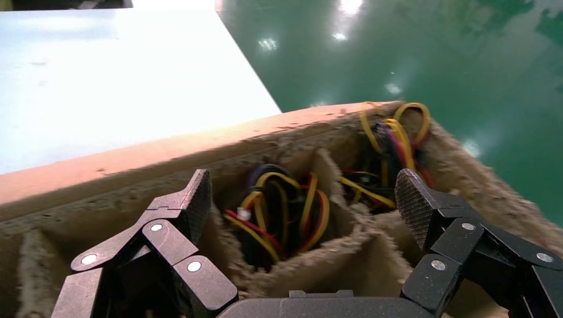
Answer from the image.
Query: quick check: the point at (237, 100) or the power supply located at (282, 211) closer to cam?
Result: The power supply located at (282, 211).
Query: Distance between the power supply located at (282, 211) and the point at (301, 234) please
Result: 0.9 inches.
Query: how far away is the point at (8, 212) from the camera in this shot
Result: 5.7 inches.
